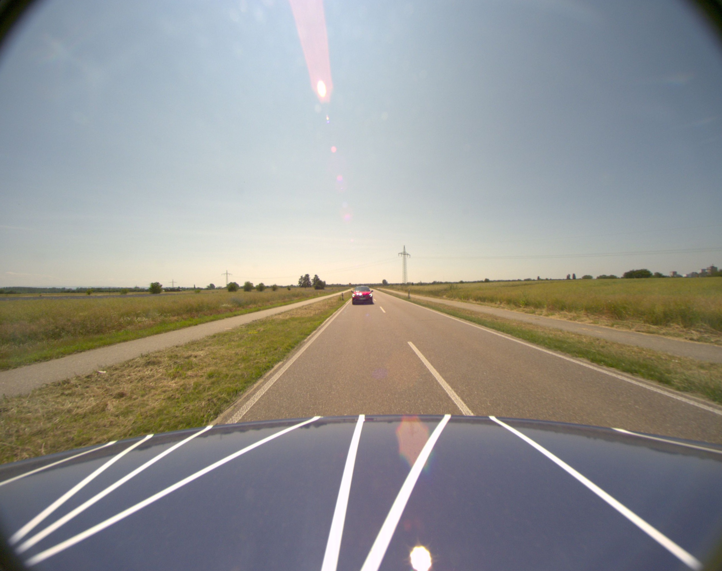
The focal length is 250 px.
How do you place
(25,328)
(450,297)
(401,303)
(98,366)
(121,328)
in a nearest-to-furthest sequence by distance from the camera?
(98,366)
(25,328)
(121,328)
(401,303)
(450,297)

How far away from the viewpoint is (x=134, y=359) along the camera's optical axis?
725 cm

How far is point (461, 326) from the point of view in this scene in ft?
33.8

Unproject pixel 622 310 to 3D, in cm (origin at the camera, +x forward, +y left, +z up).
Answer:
(1162, -1192, -100)

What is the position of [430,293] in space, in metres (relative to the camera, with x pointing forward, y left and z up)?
(42.38, -11.38, -0.84)

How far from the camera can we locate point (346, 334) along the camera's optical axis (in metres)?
8.88

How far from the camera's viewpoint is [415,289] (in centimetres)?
5429

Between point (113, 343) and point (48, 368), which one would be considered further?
point (113, 343)

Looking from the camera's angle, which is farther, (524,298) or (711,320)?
(524,298)

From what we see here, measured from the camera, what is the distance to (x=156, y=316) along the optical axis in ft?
42.2

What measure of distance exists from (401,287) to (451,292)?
44.7 metres

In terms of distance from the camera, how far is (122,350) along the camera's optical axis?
27.8ft

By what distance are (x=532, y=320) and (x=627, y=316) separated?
3.56 m

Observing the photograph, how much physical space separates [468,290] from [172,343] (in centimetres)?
3188

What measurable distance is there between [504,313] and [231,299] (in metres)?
21.2

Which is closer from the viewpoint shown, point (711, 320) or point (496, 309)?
point (711, 320)

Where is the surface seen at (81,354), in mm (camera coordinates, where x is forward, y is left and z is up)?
(7846, 8684, -2051)

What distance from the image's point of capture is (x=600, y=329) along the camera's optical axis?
10.5 metres

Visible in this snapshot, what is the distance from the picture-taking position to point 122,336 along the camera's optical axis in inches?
402

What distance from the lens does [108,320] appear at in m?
10.9

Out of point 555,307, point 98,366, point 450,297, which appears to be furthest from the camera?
point 450,297

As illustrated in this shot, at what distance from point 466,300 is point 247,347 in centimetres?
2544

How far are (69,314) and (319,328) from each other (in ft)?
35.0
